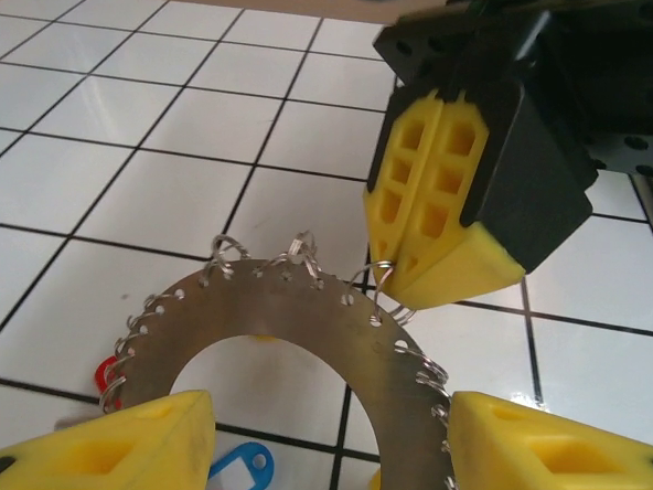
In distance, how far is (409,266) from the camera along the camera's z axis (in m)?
0.135

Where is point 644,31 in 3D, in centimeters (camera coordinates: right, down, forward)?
(7.9, -5.3, 10.8)

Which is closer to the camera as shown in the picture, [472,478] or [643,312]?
[472,478]

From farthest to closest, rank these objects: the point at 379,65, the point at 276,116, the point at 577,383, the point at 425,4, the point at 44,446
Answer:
1. the point at 425,4
2. the point at 379,65
3. the point at 276,116
4. the point at 577,383
5. the point at 44,446

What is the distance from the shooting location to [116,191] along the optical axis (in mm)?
322

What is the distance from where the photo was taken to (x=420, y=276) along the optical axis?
0.426 feet

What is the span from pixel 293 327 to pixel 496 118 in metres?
0.088

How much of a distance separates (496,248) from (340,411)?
5.33 inches

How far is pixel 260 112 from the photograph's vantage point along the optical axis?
15.65 inches

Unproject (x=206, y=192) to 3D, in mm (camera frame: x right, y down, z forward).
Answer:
(-89, -39, 325)

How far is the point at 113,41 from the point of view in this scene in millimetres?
478

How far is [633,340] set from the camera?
25.3 centimetres

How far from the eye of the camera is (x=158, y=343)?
0.152m

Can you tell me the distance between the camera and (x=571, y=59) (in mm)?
121

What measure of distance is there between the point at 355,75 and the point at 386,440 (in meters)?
0.390

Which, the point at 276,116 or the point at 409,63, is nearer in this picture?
the point at 409,63

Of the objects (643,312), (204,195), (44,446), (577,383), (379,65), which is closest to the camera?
(44,446)

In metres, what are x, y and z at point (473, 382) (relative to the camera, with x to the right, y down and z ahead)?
(0.079, 0.074, 0.233)

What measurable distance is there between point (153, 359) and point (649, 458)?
0.139 meters

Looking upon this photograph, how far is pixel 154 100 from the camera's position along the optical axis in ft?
1.325

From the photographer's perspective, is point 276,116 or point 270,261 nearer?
point 270,261

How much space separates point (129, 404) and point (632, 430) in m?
0.236
